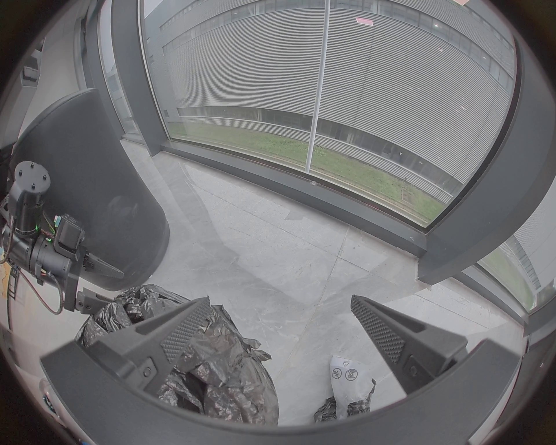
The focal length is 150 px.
Prompt: I want to know how far the surface at 345,290 is from the camera.
Response: ~32 cm

Prompt: The surface at 186,157 vs the surface at 361,237: is the first one nearer the camera? Return a boolean.
Response: false

Prompt: Camera-to-surface at 282,263 range?
Response: ~36 cm

Prompt: Does the surface at 287,213 sit beyond the 60 cm mark from the camera? Return a boolean.
Response: false

